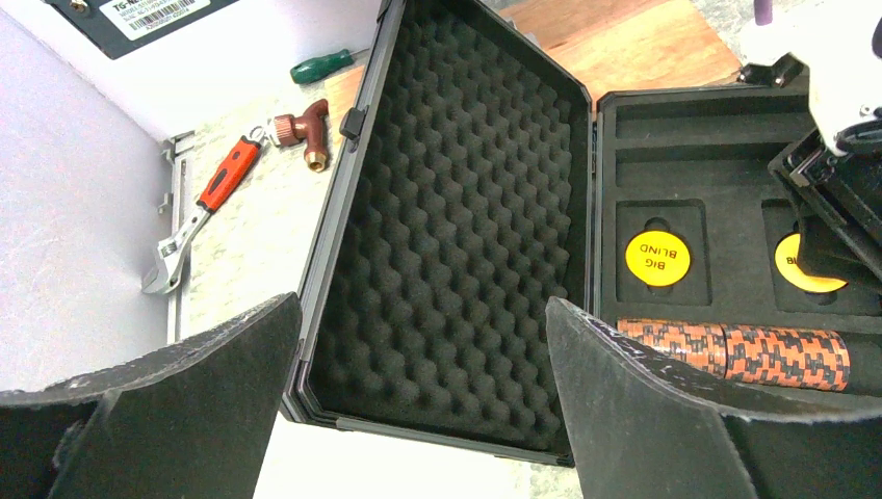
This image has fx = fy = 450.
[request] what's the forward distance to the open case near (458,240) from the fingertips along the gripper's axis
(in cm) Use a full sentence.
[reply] The open case near (458,240) lies ahead of the gripper tips, along the gripper axis, by 11.4 cm.
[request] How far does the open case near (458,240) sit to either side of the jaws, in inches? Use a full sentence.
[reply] Lining my fingers up with the open case near (458,240) takes a sideways move of 0.7 in to the right.
